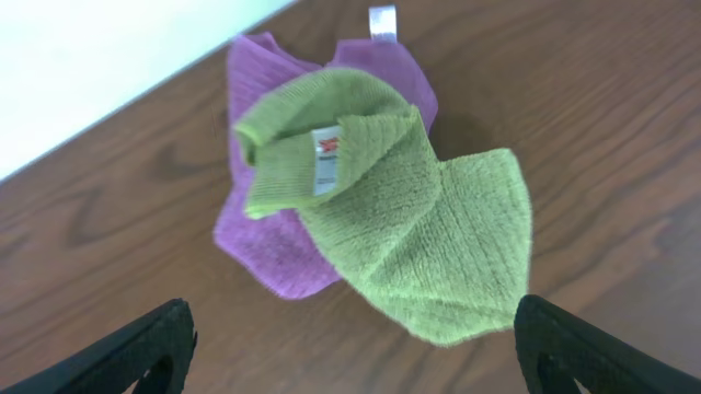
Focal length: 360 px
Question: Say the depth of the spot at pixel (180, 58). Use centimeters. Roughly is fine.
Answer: 33

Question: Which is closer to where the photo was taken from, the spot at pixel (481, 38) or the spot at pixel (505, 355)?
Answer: spot at pixel (505, 355)

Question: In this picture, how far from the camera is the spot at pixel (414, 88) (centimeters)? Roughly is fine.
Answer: 27

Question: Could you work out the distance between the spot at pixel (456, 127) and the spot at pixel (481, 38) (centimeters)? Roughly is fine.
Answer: 9

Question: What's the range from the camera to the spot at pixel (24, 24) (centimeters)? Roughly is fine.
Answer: 26

